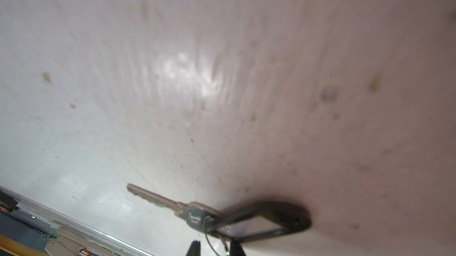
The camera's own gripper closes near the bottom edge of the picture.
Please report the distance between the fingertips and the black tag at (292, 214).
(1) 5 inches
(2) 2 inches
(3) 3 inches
(2)
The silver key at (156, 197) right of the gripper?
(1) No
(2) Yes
(1)
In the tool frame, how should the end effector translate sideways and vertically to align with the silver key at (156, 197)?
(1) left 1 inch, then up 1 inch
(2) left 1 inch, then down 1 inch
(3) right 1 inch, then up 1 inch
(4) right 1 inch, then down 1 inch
(1)
